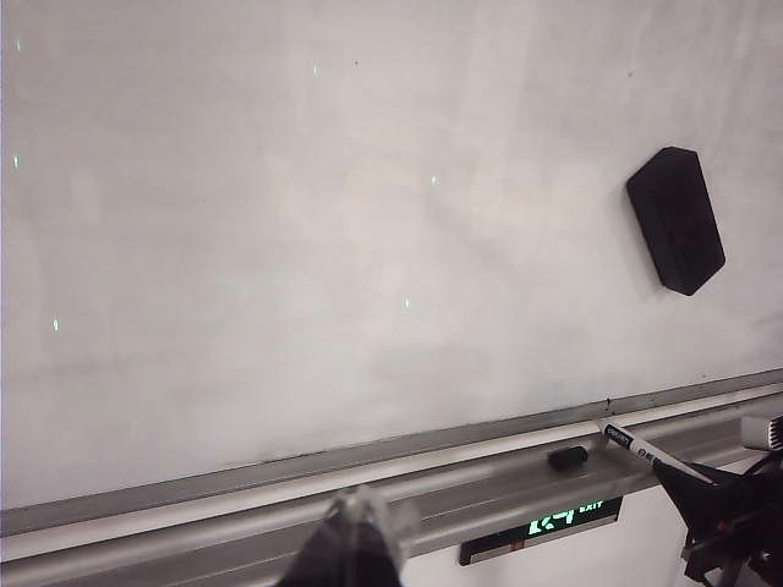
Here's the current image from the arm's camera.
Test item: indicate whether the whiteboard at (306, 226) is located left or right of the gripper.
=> Left.
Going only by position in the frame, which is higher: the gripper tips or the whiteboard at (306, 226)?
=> The whiteboard at (306, 226).
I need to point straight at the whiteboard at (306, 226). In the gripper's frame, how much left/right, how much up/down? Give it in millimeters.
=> Left 51 millimeters, down 46 millimeters.
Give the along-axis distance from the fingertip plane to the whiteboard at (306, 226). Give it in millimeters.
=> 246 millimeters.
